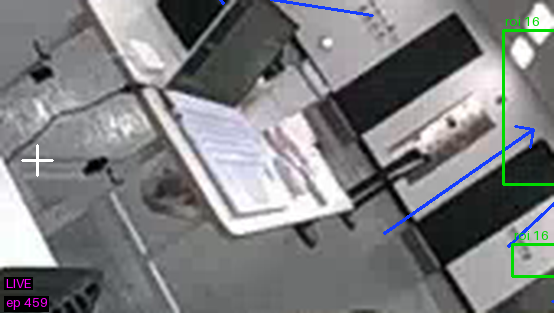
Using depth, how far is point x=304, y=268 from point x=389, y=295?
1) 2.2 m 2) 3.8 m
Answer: 1) 2.2 m
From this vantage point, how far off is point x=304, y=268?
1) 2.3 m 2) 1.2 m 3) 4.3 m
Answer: 3) 4.3 m
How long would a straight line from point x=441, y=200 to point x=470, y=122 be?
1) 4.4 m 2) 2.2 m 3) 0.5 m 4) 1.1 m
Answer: 4) 1.1 m
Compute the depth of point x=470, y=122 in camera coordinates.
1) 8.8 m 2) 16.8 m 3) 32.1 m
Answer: 1) 8.8 m
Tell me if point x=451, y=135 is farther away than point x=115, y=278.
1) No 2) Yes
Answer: 2) Yes
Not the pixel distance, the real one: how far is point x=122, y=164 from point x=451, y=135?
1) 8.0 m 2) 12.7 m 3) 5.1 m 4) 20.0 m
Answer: 1) 8.0 m
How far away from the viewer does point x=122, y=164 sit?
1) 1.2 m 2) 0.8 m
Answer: 1) 1.2 m
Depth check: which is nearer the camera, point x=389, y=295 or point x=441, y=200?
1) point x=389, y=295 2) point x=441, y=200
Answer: 1) point x=389, y=295
